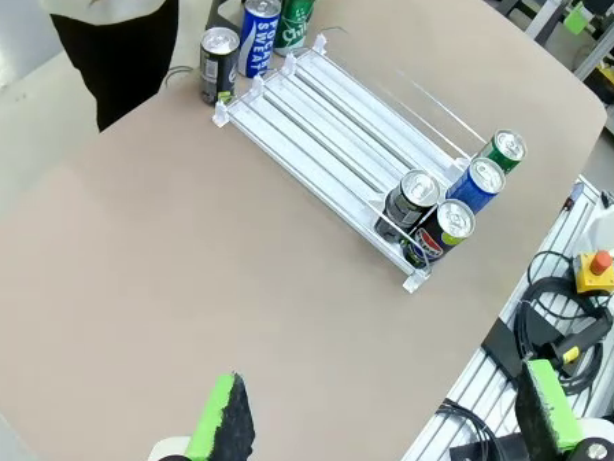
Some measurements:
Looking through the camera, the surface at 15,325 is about 21in away.
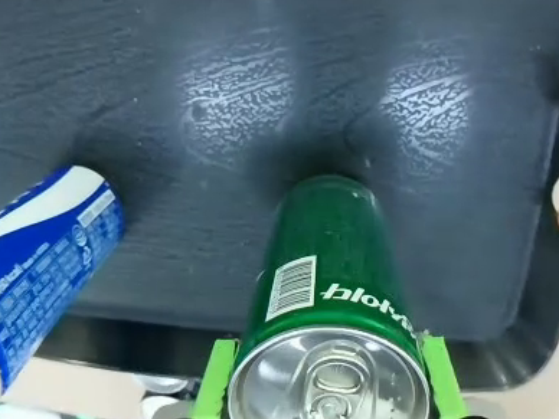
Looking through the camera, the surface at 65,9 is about 10in away.
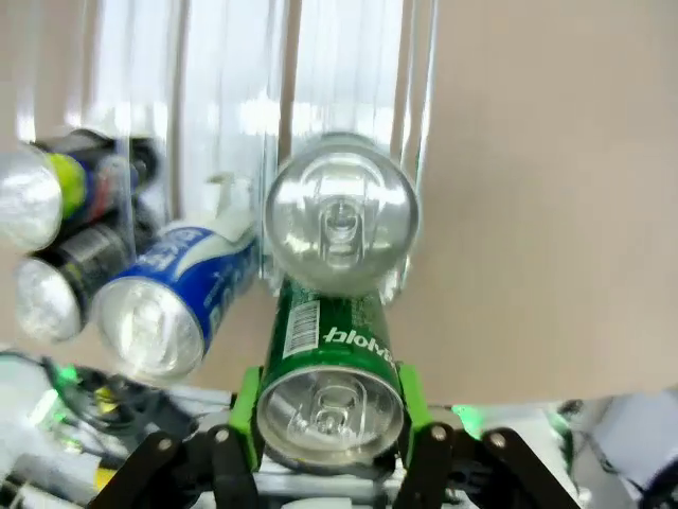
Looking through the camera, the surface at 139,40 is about 8in away.
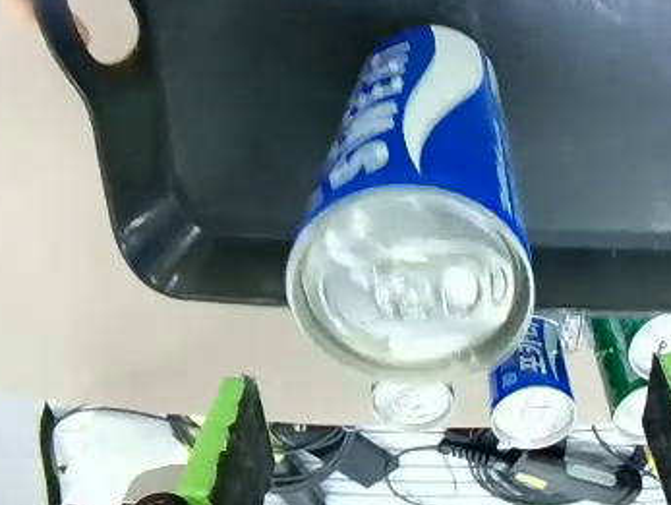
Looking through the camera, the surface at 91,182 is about 21in away.
